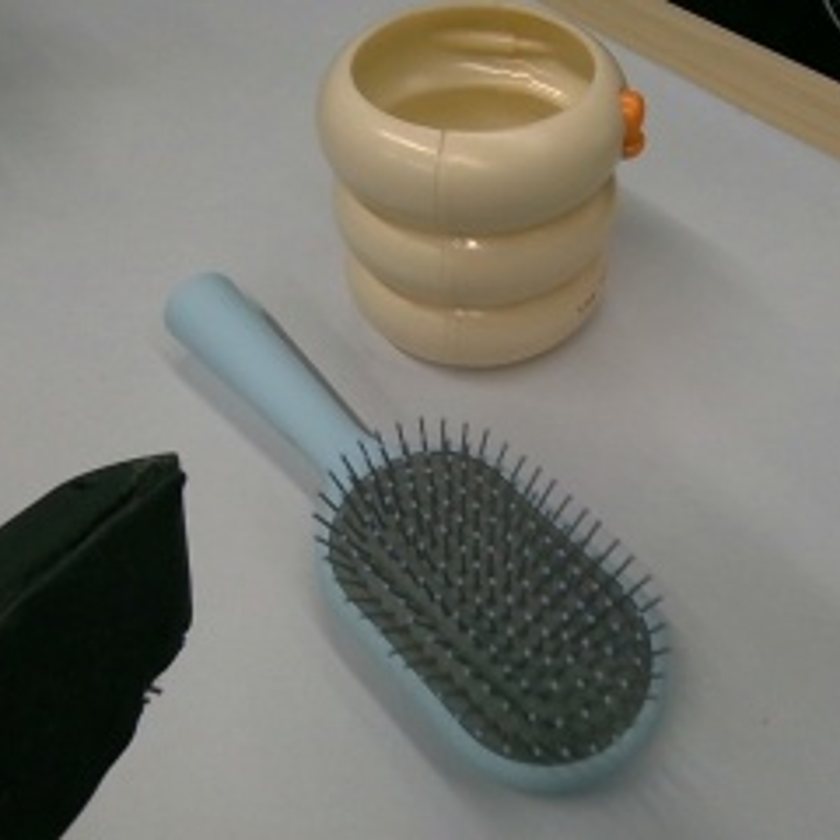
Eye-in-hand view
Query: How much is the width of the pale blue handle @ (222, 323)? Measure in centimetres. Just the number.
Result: 2.6
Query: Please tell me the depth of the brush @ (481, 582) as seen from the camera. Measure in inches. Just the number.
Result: 8.6
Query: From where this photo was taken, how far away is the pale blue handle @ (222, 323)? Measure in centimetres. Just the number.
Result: 27.3
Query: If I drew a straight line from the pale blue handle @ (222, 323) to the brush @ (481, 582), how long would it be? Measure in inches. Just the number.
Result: 5.3
